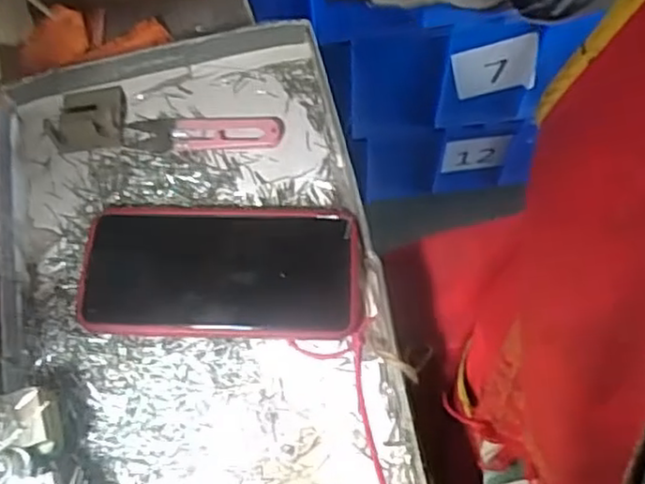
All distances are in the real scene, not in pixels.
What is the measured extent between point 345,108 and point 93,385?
58.5cm

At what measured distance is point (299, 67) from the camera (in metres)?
0.467

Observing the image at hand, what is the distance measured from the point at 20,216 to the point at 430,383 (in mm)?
273

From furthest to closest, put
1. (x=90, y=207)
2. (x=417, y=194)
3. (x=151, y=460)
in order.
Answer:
1. (x=417, y=194)
2. (x=90, y=207)
3. (x=151, y=460)

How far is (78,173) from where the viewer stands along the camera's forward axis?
0.447 meters

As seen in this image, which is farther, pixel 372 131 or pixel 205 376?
pixel 372 131

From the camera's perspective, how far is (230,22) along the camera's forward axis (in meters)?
0.490

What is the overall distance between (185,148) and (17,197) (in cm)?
10.8

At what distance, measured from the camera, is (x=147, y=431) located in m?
0.376

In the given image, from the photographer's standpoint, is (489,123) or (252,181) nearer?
(252,181)

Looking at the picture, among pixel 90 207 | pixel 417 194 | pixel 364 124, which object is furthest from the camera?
pixel 417 194

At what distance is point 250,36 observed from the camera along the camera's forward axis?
1.474 ft

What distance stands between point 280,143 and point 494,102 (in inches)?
20.98

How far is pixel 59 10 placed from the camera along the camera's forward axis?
1.543 ft

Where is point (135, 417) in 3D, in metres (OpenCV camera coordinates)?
(-0.104, 0.098, 0.379)

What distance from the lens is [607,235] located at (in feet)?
0.757

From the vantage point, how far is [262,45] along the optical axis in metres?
0.457

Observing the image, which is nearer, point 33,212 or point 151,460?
point 151,460

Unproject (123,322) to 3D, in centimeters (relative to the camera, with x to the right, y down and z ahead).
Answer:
(-11.4, 4.6, 38.9)

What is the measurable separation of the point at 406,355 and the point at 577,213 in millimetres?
201

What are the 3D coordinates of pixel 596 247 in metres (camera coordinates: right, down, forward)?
(0.094, 0.002, 0.236)

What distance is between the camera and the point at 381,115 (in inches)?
35.80

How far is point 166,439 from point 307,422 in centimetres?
7.8
